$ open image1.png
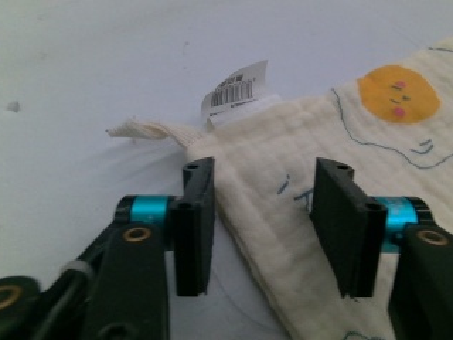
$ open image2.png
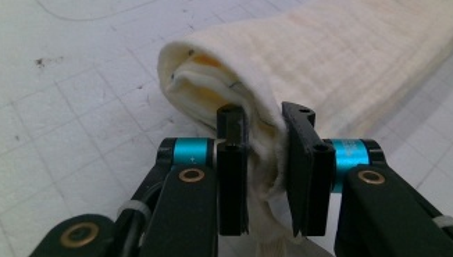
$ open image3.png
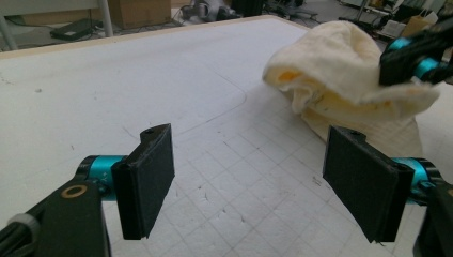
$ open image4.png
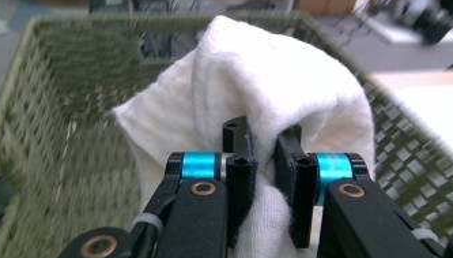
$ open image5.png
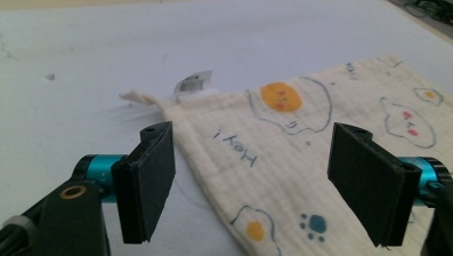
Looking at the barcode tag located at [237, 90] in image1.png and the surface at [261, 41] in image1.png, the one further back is the surface at [261, 41] in image1.png.
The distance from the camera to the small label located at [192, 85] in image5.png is 196 millimeters.
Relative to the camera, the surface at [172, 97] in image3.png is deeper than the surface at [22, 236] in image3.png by 206 millimeters.
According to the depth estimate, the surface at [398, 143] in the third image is 230 millimeters from the camera.
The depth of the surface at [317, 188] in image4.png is 82 millimeters.
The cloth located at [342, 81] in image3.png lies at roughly 196 millimeters from the camera.
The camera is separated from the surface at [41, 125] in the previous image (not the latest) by 236 millimeters.
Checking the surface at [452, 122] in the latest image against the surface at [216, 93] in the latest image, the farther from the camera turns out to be the surface at [452, 122] in the latest image.
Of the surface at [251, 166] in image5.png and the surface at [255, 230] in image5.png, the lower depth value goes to the surface at [255, 230] in image5.png.
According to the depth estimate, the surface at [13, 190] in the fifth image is 123 millimeters from the camera.
